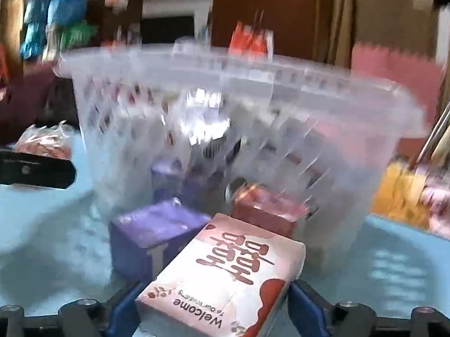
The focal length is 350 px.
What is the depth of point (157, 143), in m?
0.25
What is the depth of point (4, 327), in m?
0.07
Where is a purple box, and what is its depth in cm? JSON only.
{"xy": [149, 236], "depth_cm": 19.7}
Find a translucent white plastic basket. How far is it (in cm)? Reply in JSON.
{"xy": [306, 119], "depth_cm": 18.4}
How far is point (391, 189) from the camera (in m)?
0.85
